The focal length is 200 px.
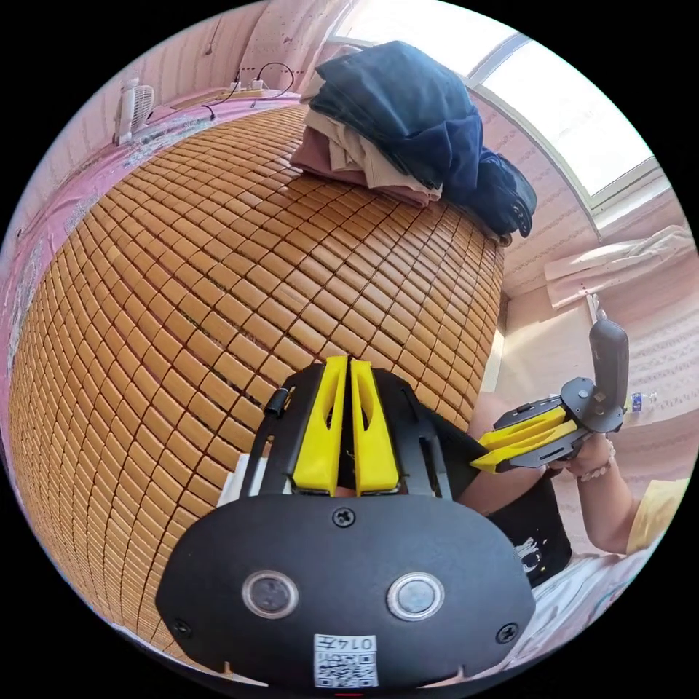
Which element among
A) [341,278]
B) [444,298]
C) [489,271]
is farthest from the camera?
[489,271]

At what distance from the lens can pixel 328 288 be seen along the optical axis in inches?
9.15

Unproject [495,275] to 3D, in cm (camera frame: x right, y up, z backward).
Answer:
(31.7, 18.1, -36.9)

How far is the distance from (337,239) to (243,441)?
0.878 ft

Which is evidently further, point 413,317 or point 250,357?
point 413,317

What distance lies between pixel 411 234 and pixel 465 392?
26.7 cm

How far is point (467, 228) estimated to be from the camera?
1.226ft

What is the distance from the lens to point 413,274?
28.1 cm

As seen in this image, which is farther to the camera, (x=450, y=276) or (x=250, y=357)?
(x=450, y=276)

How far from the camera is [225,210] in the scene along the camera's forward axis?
0.687 ft

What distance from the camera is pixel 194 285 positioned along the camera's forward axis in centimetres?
18.2

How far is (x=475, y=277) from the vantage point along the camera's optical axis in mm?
337

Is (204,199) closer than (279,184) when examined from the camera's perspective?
Yes

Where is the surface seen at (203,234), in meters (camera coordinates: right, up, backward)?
(-0.193, 0.158, -0.194)

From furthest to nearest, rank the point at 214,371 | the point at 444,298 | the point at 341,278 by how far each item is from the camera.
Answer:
the point at 444,298 > the point at 341,278 > the point at 214,371

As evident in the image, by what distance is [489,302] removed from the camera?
1.104 feet

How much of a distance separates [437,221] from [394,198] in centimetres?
9.8

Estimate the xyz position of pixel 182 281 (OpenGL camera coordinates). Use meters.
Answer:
(-0.197, 0.087, -0.178)

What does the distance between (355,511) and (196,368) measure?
202 mm

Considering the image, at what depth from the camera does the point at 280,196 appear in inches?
9.45

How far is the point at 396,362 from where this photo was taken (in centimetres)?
24.2

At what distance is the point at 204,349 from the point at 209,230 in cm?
16.3

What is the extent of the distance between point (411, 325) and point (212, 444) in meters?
0.267
